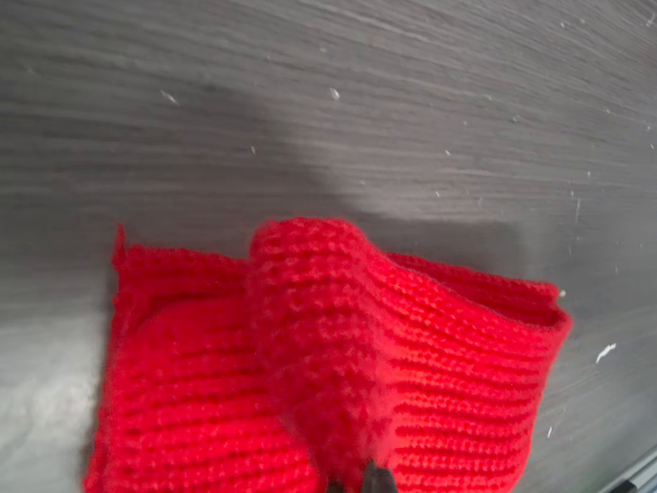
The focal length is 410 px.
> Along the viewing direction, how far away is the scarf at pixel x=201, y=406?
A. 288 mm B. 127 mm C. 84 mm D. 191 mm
B.
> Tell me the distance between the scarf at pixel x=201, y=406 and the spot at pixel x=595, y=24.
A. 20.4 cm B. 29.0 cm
B.
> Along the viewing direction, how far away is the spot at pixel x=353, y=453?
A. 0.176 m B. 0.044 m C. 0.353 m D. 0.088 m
D.
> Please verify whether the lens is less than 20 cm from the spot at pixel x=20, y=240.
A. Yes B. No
A.
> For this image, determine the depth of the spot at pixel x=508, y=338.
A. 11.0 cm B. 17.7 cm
B.
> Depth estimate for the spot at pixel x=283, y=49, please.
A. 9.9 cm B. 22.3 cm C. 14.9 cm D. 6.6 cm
C.
